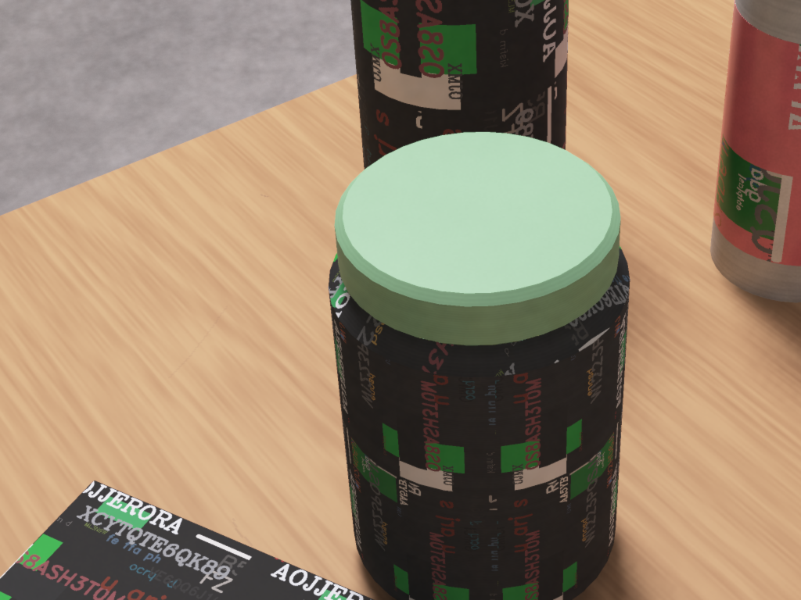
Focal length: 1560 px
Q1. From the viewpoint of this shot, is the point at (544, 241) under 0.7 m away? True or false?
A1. true

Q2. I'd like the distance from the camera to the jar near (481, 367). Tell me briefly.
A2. Depth: 0.342 m.

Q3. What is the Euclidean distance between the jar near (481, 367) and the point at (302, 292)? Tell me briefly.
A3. Around 0.179 m, point to point.

